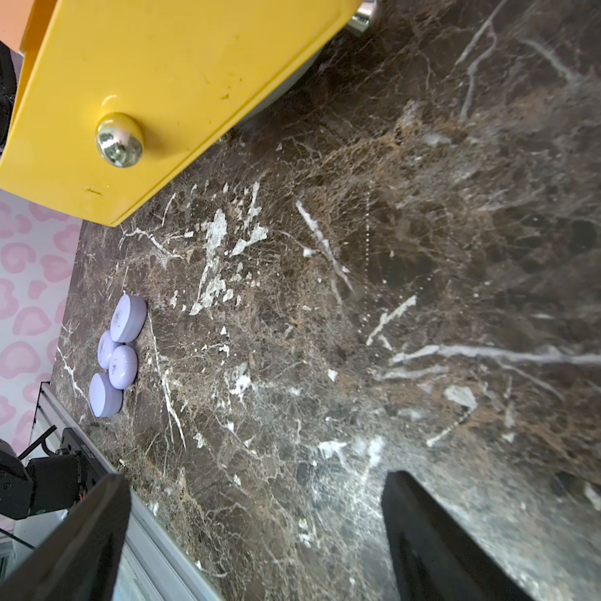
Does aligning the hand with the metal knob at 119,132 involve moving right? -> no
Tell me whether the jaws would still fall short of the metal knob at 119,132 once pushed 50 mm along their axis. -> yes
